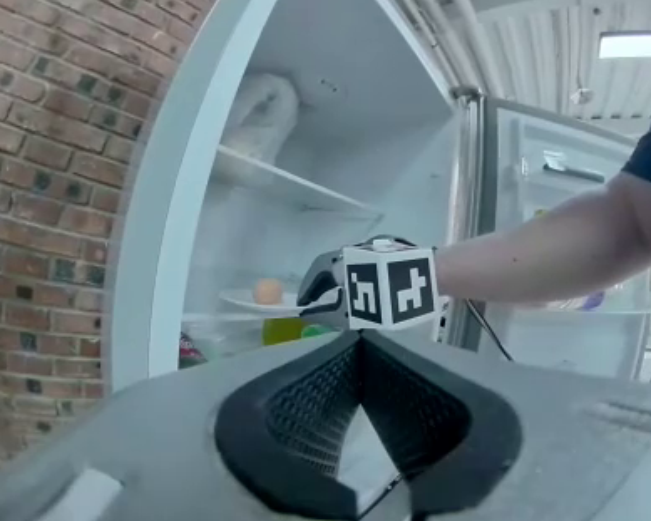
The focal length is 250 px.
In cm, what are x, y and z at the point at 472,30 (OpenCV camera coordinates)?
(85.6, -136.1, 95.6)

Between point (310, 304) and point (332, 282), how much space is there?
51 millimetres

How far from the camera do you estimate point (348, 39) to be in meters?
0.284

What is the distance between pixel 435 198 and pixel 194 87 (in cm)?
44.9

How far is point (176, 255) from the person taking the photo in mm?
141

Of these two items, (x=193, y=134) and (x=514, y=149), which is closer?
(x=193, y=134)

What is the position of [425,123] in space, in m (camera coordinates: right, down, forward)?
(0.211, -0.291, 0.457)

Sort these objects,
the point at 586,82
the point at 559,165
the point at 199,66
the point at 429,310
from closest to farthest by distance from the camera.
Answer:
the point at 199,66
the point at 429,310
the point at 559,165
the point at 586,82

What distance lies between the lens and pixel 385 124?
0.512 meters

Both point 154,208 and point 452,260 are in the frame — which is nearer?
point 154,208

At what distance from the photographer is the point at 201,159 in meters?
0.139

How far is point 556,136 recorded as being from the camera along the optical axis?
336 millimetres

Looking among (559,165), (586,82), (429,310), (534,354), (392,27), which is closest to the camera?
(429,310)

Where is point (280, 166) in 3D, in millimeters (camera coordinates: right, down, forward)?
(-125, -243, 638)

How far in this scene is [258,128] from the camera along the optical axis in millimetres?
406

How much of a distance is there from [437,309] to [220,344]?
0.523 m

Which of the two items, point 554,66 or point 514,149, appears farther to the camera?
point 554,66

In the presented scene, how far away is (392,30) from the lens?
25.4cm

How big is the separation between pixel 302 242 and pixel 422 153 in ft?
1.288

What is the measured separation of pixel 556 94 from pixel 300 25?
282.3 centimetres

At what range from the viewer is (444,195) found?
17.50 inches

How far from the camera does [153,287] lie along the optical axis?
0.134m

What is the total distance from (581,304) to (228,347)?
750 millimetres
